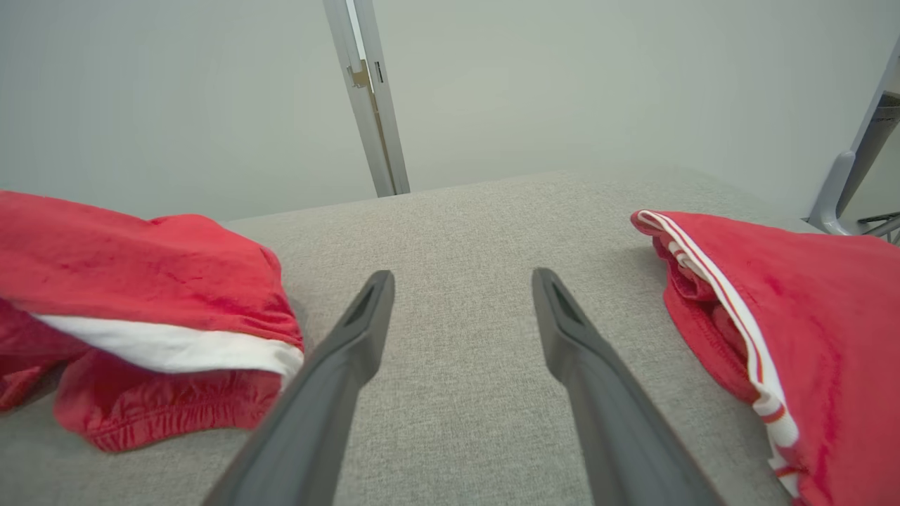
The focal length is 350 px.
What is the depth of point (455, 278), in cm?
27.8
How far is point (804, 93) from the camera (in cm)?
67.7
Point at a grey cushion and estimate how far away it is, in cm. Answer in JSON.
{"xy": [464, 440], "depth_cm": 17.8}
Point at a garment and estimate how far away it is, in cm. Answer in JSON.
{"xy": [145, 306], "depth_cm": 16.3}
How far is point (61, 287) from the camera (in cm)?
15.1
